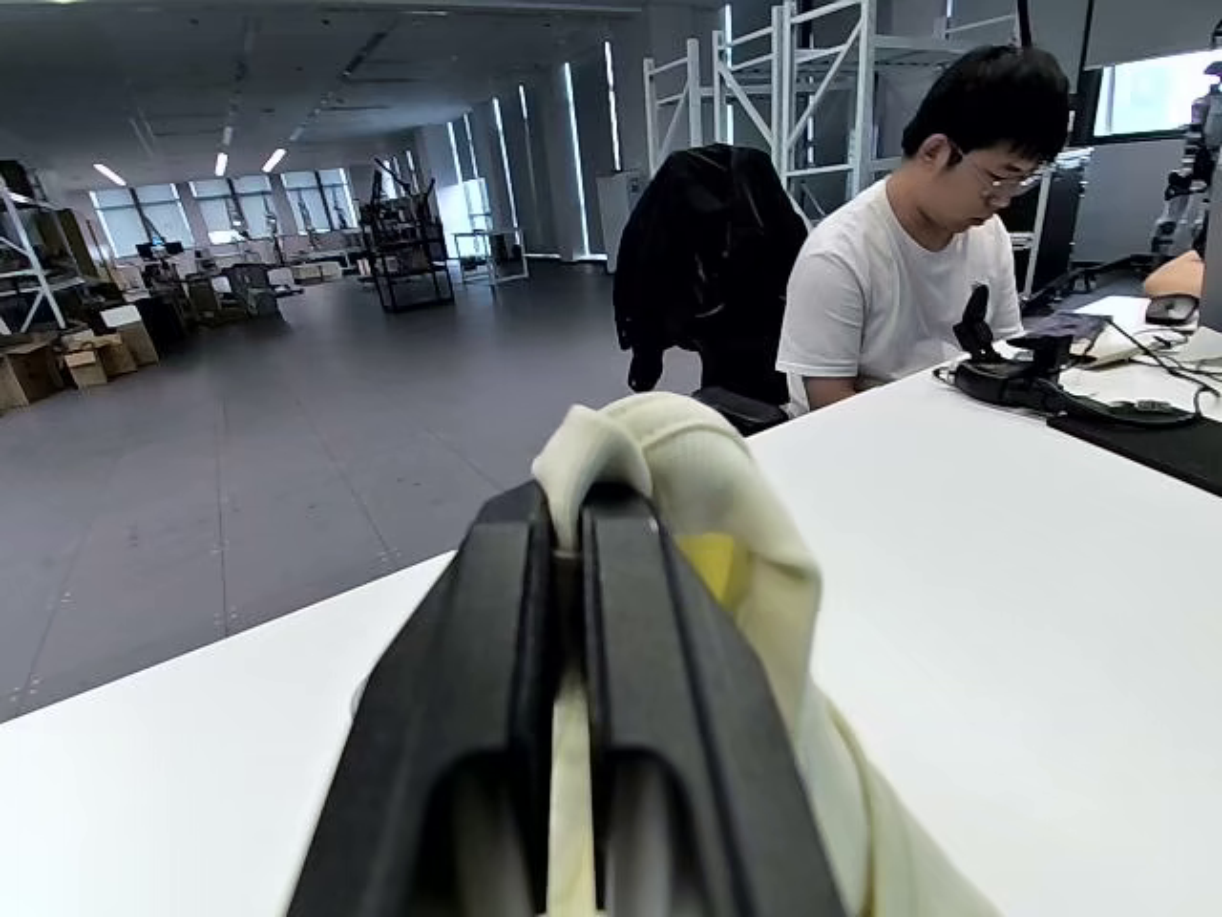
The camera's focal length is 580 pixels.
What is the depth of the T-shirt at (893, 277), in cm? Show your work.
Real size ≈ 40.7 cm
Opposite edges: (785, 316), (1008, 237)
Size in pixels = sqrt((1008 - 785)^2 + (316 - 237)^2) = 237 px
Depth = focal length * real size / size in pixels = 580 * 40.7 / 237 = 99.6 cm
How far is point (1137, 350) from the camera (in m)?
0.854
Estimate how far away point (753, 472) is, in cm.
10.3
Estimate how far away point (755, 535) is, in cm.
10.1
